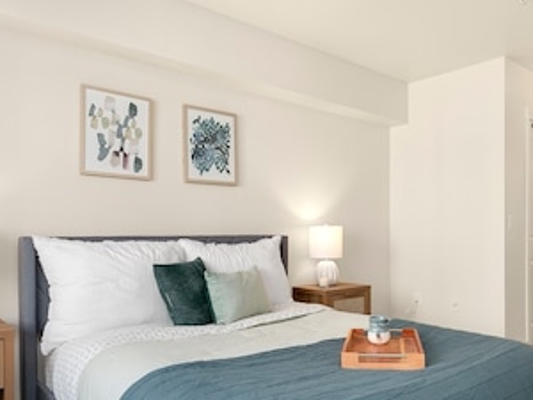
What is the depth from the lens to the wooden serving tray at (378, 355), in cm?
189.0
